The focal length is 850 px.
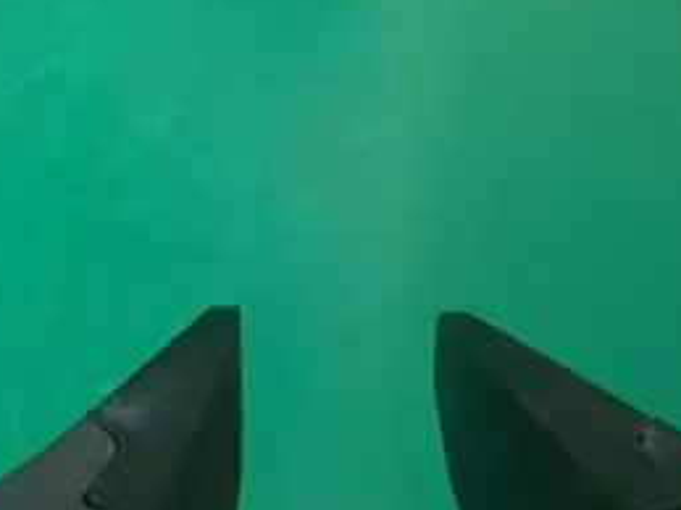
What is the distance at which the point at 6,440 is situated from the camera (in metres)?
0.357

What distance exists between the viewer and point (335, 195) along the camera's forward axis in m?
0.370

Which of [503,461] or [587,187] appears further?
[587,187]

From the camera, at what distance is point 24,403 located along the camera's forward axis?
14.10 inches

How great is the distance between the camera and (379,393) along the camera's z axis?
367 mm

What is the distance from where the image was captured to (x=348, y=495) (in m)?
0.363

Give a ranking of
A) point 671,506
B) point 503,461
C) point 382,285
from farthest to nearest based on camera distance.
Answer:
point 382,285, point 503,461, point 671,506

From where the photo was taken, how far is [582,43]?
381 millimetres

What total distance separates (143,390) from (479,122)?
31.4cm

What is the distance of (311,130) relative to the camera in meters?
0.372

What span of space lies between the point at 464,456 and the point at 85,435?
4.6 centimetres

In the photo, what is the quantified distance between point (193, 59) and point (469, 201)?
0.136 metres

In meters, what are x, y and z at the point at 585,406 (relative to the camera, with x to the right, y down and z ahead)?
(0.022, 0.014, 0.081)

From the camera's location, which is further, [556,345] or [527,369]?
[556,345]

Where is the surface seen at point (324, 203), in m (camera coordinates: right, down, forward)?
(-0.008, -0.023, 0.370)

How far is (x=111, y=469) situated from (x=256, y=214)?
305 millimetres

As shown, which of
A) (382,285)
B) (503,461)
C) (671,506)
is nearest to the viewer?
(671,506)

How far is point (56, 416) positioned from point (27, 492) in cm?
31.6

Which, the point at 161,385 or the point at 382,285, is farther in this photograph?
the point at 382,285

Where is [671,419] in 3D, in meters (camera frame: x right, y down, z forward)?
(0.137, 0.068, 0.374)

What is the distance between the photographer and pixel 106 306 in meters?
0.362

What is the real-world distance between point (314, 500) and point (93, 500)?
313 mm

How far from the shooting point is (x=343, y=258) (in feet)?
1.211
